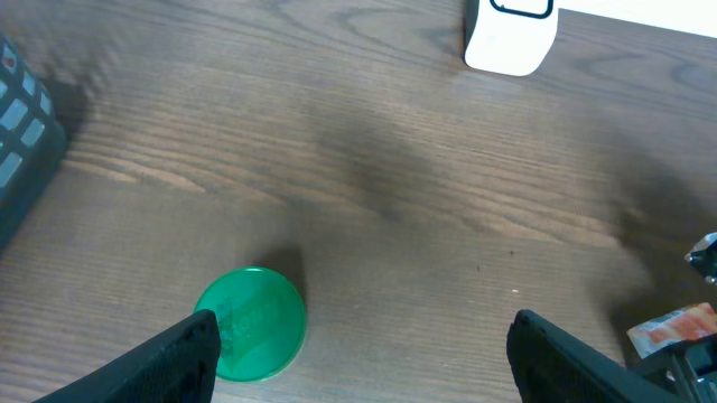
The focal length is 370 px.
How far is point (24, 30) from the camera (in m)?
0.37
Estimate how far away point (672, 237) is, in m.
0.37
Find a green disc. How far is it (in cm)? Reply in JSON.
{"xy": [252, 298], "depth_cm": 21.4}
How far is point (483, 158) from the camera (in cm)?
37.9
